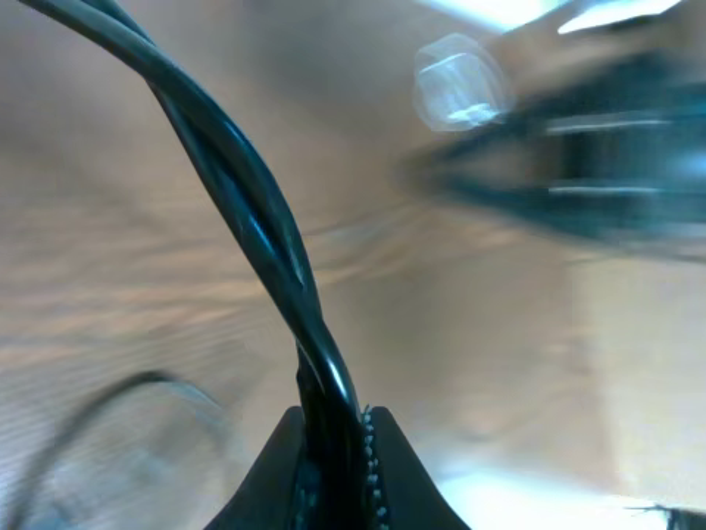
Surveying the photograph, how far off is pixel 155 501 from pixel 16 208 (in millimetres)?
196

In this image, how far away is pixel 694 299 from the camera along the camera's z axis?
2.314 feet

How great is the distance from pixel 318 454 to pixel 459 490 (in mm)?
492

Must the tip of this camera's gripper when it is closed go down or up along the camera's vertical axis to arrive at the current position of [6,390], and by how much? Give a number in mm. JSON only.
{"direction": "down", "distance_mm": 34}

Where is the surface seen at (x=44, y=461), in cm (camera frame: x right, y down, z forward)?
(-17.1, 10.9, 25.8)

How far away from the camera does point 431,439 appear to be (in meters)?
0.493

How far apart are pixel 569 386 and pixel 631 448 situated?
6.85 inches

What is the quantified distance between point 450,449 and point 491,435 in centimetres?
8.8

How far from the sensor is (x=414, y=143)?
0.564 metres

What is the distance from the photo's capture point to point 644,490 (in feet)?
2.593

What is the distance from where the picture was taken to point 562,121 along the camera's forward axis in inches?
6.61

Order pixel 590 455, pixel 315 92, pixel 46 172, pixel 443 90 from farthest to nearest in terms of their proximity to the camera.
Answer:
pixel 590 455 > pixel 443 90 > pixel 315 92 > pixel 46 172

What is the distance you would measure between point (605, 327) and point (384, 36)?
0.580 m

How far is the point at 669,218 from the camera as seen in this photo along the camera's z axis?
175mm

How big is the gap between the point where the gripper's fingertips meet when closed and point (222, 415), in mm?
268

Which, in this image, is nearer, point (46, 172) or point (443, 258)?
point (46, 172)

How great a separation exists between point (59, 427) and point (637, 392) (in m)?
0.816

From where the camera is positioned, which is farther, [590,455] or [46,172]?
[590,455]

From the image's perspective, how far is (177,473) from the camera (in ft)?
1.010

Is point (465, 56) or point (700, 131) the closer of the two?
point (700, 131)

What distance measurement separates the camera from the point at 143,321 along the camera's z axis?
31.0 cm

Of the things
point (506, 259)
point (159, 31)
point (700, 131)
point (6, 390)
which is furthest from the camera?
point (506, 259)

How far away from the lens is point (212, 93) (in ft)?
1.239

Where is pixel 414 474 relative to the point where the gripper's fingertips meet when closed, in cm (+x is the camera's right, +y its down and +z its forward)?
(1.2, -0.5, -2.8)

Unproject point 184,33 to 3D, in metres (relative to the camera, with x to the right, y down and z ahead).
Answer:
(-0.132, -0.182, 0.369)

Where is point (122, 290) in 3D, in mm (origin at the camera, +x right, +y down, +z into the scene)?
(-149, 17, 304)

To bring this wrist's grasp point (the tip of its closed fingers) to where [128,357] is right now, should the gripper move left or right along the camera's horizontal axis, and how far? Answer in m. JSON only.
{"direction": "left", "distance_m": 0.139}
